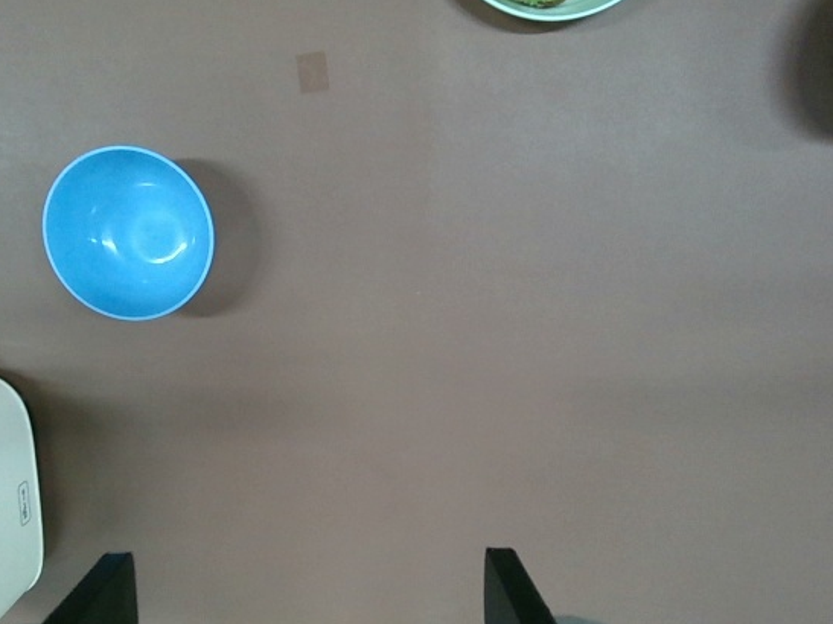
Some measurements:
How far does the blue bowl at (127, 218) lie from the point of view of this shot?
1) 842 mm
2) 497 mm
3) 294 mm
2)
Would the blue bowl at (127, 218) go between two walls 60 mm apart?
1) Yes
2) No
2)
